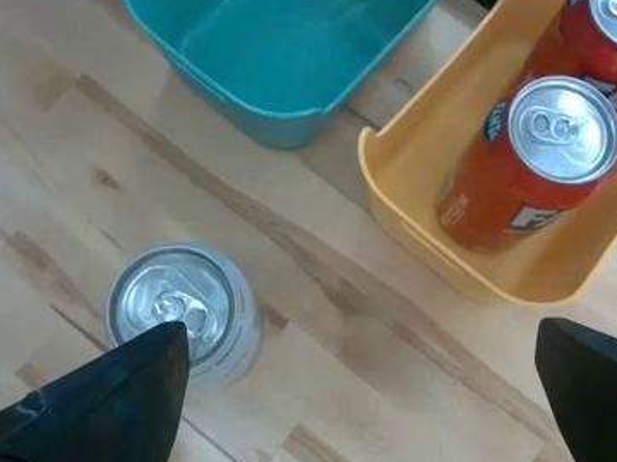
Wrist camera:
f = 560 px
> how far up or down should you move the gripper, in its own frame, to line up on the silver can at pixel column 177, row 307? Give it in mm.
The up/down offset of the silver can at pixel column 177, row 307 from the tool axis, in gripper coordinates, is 47 mm down.
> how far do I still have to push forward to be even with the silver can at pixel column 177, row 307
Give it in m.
0.117 m in the pointing direction.
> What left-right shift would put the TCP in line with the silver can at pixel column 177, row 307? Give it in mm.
Roughly 72 mm left for the silver can at pixel column 177, row 307.
